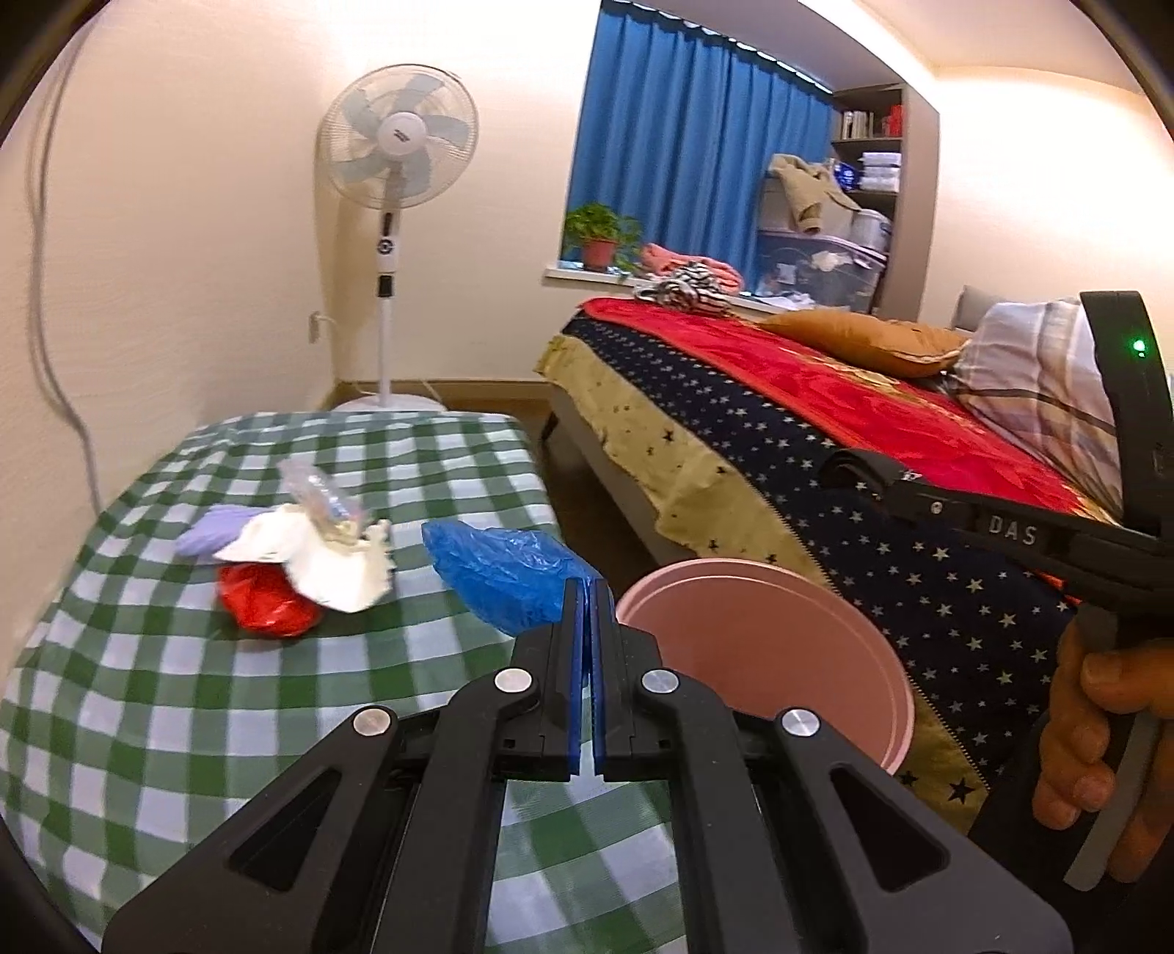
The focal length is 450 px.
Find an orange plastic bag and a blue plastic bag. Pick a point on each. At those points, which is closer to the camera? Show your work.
Orange plastic bag: at (258, 594), depth ≈ 22.2 cm
Blue plastic bag: at (507, 574), depth ≈ 14.5 cm
Comparison: 14.5 < 22.2
Closer: blue plastic bag
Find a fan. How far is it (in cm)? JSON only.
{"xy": [397, 137], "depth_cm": 81.8}
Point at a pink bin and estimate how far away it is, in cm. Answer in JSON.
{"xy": [760, 634], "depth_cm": 40.0}
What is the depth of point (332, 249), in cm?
114.1
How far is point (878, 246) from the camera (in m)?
1.914
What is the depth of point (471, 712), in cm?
6.8
